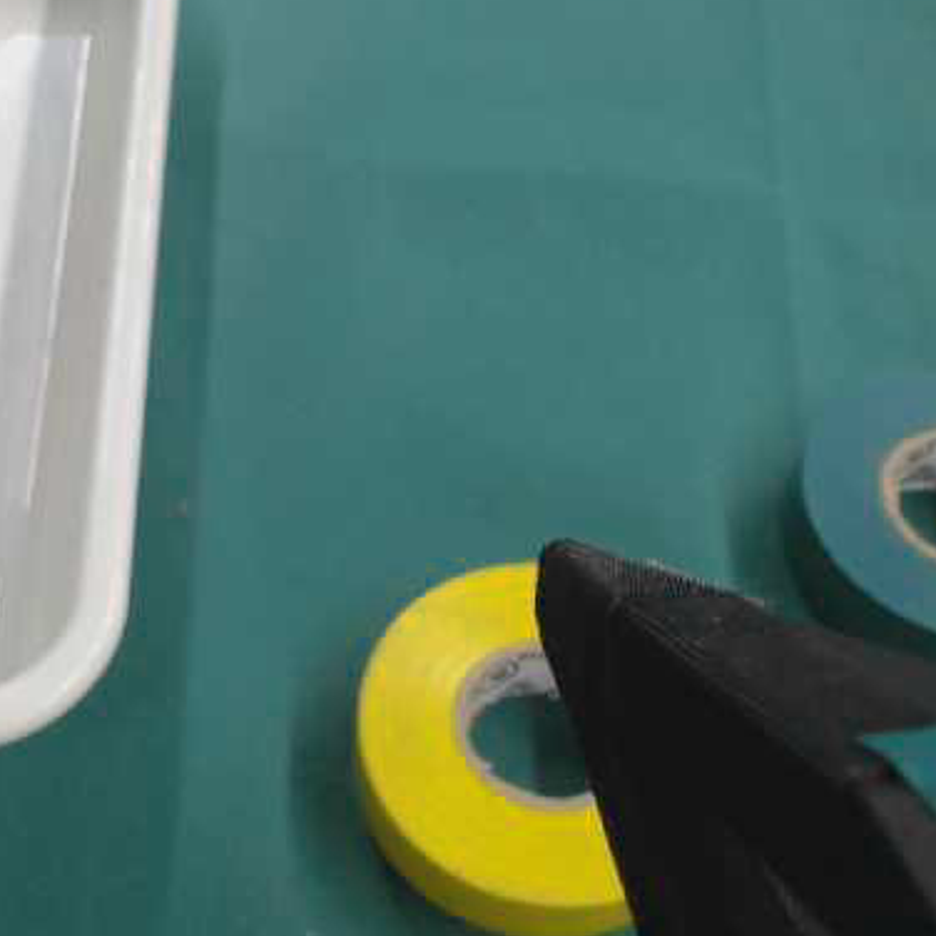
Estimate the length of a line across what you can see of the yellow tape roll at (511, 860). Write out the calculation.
Real size ≈ 6.9 cm
Edge pixels: (424, 596), (517, 935)
Apparent size = sqrt((517 - 424)^2 + (935 - 596)^2) = 352 px
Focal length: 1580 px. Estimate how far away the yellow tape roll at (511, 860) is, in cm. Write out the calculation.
Distance from the camera = focal length * real size / apparent size = 1580 * 6.9 / 352 = 31.0 cm
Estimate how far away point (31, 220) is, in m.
0.408
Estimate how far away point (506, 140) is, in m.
0.429
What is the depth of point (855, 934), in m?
0.099
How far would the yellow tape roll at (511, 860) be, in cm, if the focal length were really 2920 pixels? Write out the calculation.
Distance from the camera = focal length * real size / apparent size = 2920 * 6.9 / 352 = 57.2 cm
